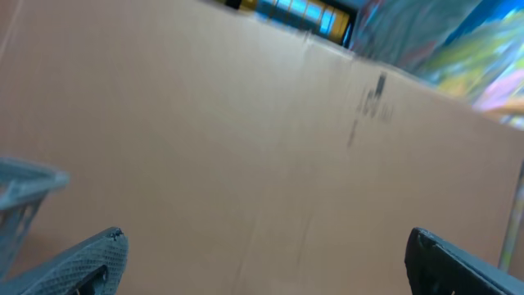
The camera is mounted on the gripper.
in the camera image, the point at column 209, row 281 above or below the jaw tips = below
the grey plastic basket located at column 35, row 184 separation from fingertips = 0.384 m
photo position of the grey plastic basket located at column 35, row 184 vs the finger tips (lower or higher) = higher
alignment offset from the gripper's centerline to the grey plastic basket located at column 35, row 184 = left: 0.295 m; down: 0.121 m
